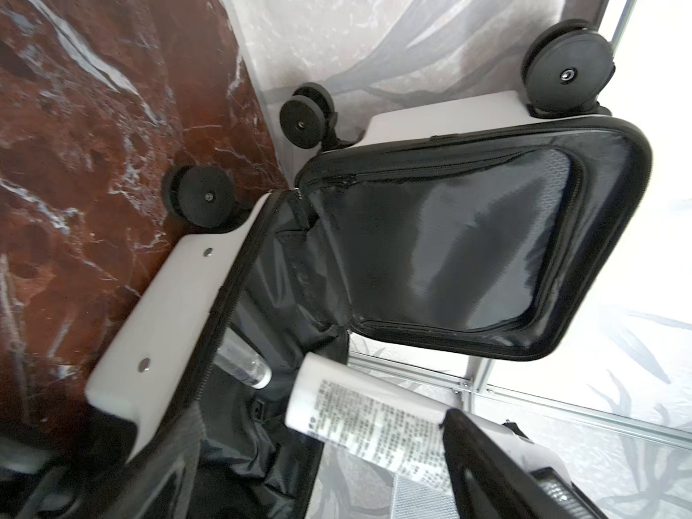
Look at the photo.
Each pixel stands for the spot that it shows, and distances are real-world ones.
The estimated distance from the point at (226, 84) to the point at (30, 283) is 0.276 metres.
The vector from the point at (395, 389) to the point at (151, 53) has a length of 0.331 metres.
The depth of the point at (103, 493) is 0.057 metres.
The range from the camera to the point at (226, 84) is 0.341 metres.
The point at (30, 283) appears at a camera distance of 0.183 metres.
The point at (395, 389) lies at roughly 0.174 metres from the camera.
